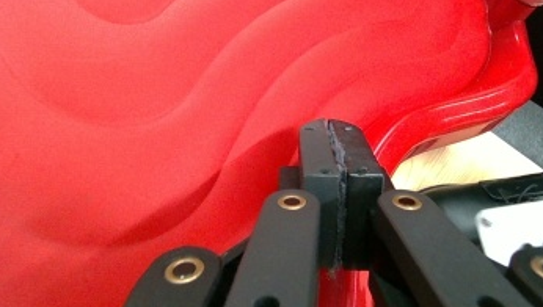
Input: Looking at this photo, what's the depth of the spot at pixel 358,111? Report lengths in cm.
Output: 13.3 cm
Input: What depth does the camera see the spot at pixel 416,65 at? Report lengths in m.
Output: 0.148 m
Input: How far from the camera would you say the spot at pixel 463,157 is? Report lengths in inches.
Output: 20.0 in
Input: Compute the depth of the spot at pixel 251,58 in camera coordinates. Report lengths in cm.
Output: 12.3 cm
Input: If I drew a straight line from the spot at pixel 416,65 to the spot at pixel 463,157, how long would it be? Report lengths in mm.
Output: 431 mm
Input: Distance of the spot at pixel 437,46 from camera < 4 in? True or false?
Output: false
